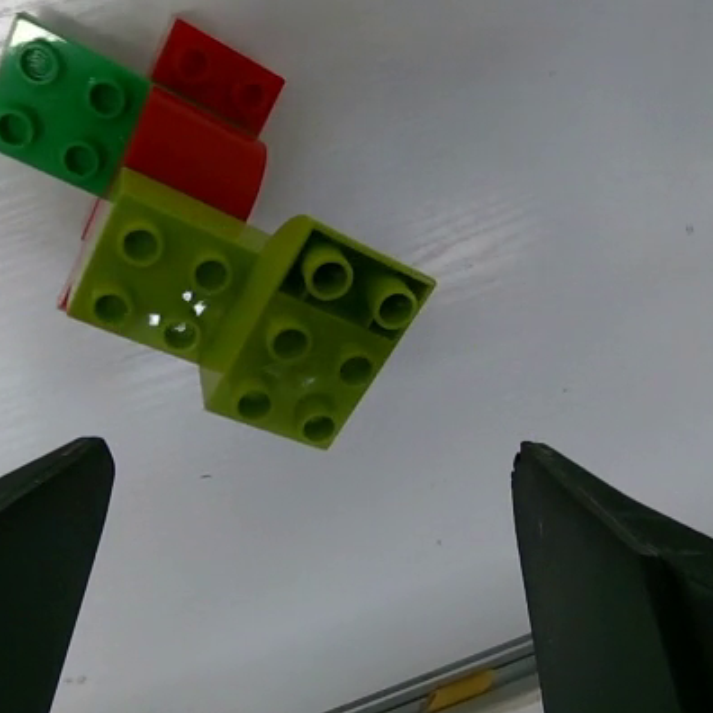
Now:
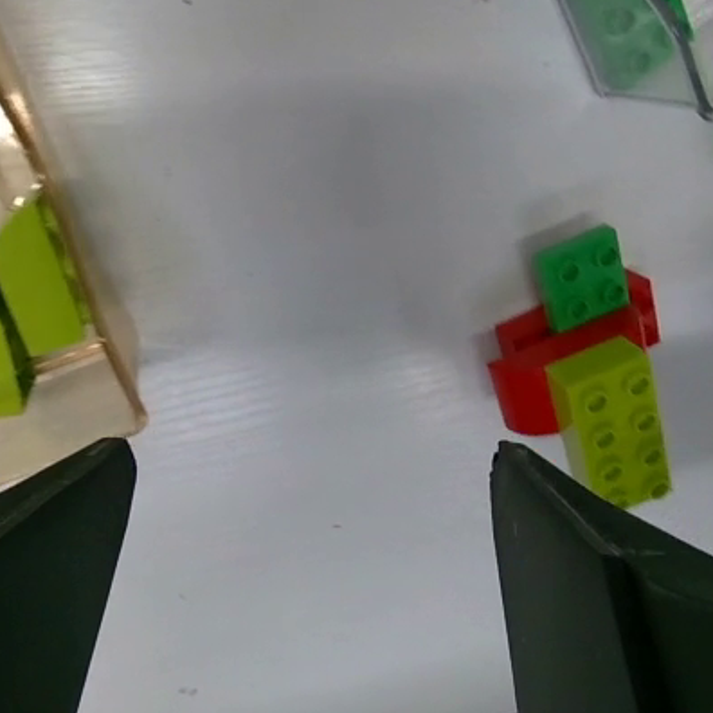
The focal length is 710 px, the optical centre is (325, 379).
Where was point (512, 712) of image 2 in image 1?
[480, 648]
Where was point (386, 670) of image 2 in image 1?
[318, 626]
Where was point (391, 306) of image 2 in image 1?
hidden
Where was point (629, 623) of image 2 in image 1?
on the gripper
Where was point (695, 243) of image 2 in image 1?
[630, 48]
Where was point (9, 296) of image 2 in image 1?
out of view
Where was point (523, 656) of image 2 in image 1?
on the gripper
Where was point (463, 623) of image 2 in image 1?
[401, 564]
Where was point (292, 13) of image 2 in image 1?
out of view
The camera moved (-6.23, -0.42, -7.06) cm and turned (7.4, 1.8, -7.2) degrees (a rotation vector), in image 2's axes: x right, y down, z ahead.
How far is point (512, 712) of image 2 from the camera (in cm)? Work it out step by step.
In image 1: (480, 648)
Lens distortion: small
Corrected for the turn = (480, 648) rotated by (-7.4, -1.8, 7.2) degrees = (423, 774)
Shift in x = 423 - 512 = -89 px
Pixels from centre = 423 - 325 = 98 px
Depth = (focal length * move right - pixels from centre * move ahead) / shift = (710 * (-6.23) - 98 * (-7.06)) / (-89) = (-4423.3 - (-691.88)) / (-89) = -3731.42 / (-89) = 41.9 cm
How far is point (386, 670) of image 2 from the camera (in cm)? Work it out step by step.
In image 1: (318, 626)
Lens distortion: small
Corrected for the turn = (318, 626) rotated by (-7.4, -1.8, 7.2) degrees = (256, 730)
Shift in x = 256 - 386 = -130 px
Pixels from centre = 256 - 325 = -69 px
Depth = (focal length * move right - pixels from centre * move ahead) / shift = (710 * (-6.23) - (-69) * (-7.06)) / (-130) = (-4423.3 - 487.14) / (-130) = -4910.44 / (-130) = 37.8 cm
